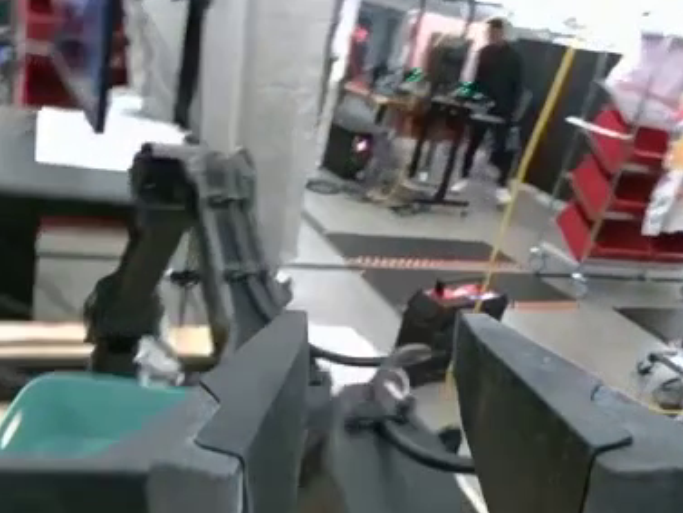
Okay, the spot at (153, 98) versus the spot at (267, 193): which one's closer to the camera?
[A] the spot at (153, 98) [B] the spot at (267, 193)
A
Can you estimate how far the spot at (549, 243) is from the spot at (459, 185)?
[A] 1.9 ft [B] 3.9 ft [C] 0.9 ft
B
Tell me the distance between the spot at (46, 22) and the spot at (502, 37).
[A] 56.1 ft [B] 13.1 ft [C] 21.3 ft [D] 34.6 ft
B
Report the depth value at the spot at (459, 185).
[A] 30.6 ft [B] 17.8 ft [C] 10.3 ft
B
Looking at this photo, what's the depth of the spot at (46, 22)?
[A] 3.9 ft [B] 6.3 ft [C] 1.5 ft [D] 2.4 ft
B
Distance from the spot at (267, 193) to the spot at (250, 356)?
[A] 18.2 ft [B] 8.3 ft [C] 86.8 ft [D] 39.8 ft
B
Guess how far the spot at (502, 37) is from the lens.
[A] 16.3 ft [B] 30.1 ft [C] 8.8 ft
A
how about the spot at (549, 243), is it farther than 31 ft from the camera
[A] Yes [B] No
B
